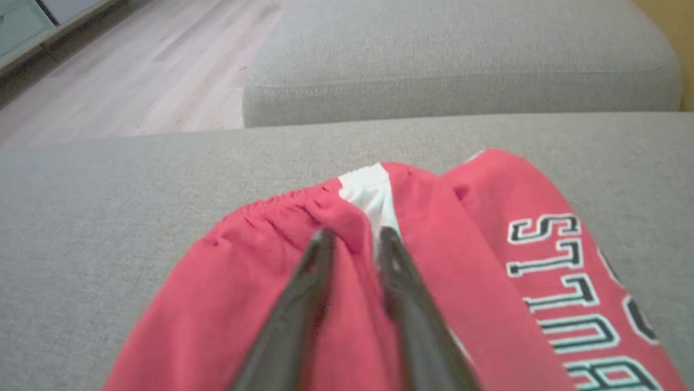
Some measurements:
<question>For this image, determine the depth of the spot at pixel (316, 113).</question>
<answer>The depth is 0.379 metres.</answer>
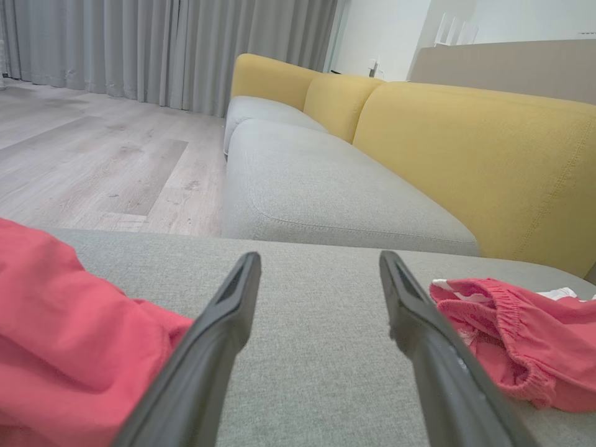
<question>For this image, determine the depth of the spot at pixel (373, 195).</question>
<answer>The depth is 0.682 metres.</answer>
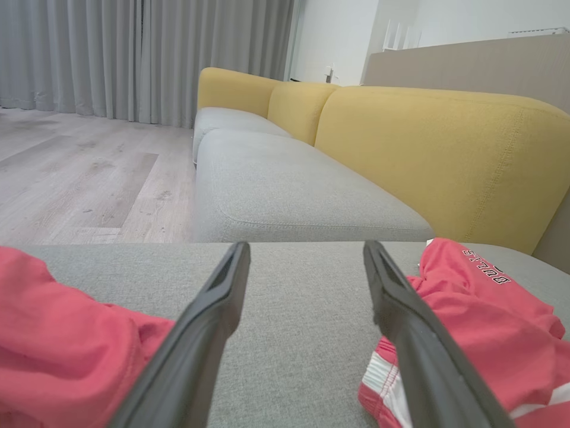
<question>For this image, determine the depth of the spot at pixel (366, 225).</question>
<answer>The depth is 0.628 metres.</answer>
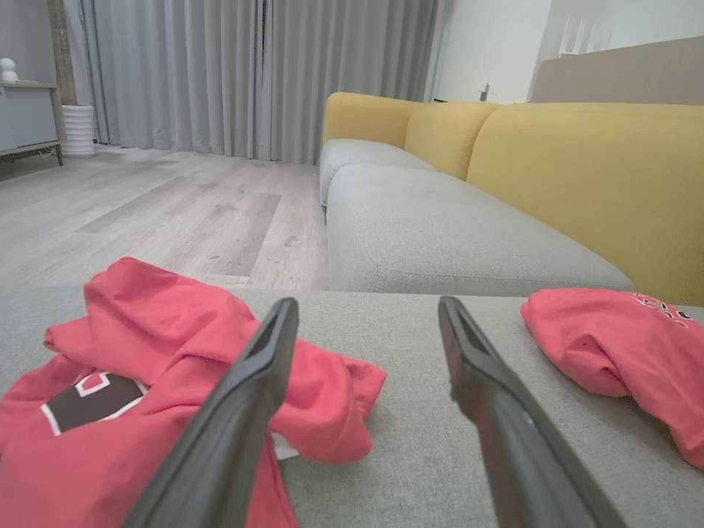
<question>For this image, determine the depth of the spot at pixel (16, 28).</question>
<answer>The depth is 2.300 metres.</answer>
